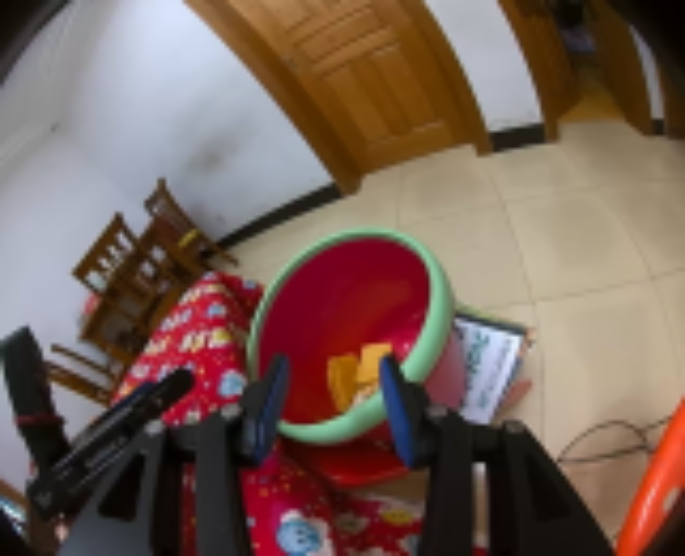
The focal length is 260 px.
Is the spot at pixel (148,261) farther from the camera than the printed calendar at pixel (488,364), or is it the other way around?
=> spot at pixel (148,261)
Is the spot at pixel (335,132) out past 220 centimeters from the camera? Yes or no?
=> No
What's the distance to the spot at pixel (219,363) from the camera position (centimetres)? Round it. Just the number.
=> 26
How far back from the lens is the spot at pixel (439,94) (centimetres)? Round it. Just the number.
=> 111
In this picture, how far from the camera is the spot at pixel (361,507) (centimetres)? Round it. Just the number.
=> 18
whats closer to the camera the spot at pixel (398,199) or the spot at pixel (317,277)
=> spot at pixel (317,277)
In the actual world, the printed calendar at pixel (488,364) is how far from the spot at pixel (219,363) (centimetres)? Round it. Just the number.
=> 38
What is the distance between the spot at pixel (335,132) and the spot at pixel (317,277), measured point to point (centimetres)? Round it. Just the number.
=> 151
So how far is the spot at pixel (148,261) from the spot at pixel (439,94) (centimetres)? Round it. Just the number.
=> 187
